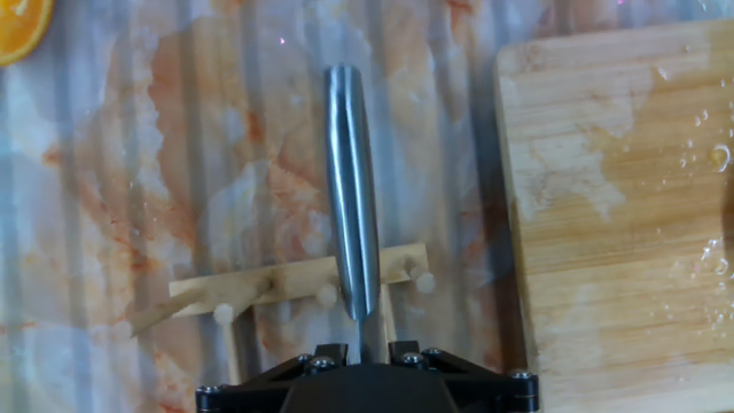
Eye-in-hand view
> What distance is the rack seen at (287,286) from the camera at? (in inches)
Estimated at 12.9 inches.
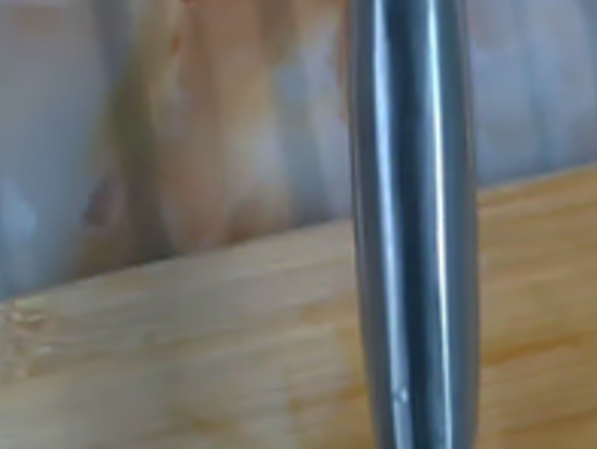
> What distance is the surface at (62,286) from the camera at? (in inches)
Estimated at 13.4 inches.
